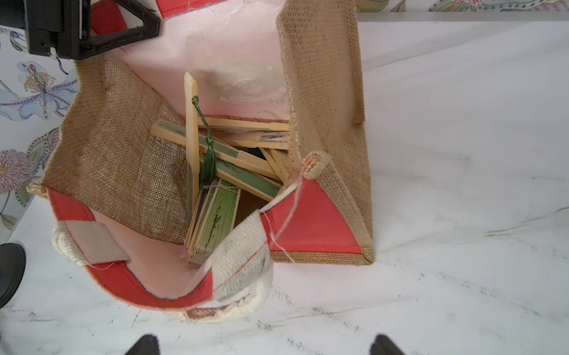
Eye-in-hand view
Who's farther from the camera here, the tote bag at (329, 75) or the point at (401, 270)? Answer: point at (401, 270)
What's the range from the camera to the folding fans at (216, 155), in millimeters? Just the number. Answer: 338
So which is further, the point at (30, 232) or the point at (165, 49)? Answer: point at (30, 232)
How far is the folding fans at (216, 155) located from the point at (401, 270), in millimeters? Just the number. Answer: 239
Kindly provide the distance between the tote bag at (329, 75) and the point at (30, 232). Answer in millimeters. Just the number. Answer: 618
